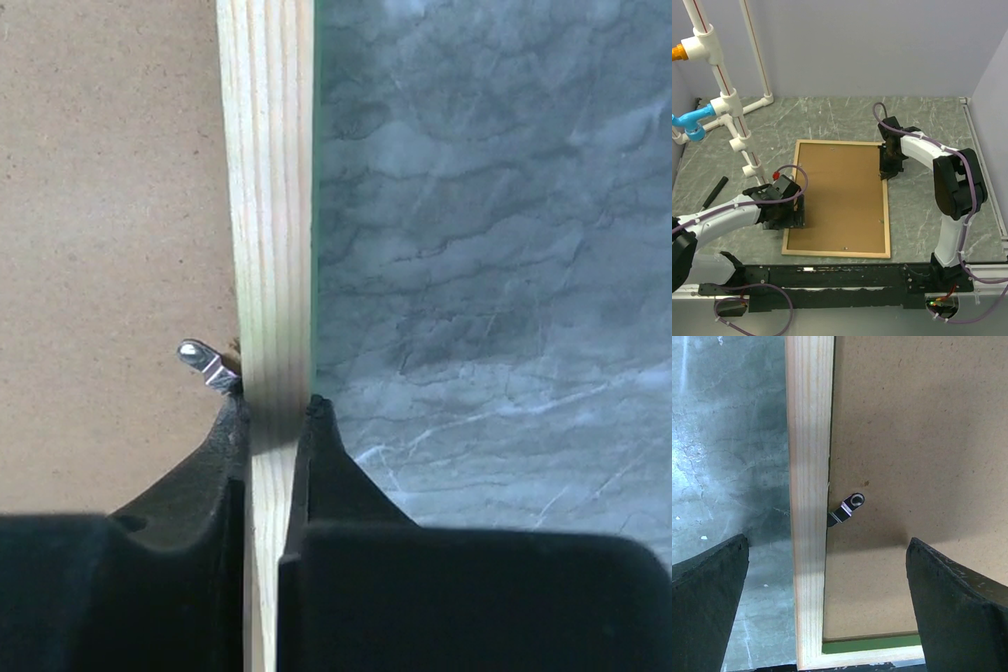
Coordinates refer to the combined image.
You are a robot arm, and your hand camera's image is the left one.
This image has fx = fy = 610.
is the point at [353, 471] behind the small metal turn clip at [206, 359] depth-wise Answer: No.
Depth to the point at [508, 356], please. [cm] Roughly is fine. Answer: Approximately 15 cm.
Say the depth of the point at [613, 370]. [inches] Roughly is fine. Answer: Approximately 6 in.
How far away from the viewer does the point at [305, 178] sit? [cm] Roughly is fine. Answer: Approximately 11 cm.
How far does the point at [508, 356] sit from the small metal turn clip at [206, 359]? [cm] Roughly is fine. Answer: Approximately 8 cm.
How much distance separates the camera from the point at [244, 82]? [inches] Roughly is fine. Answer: Approximately 4 in.
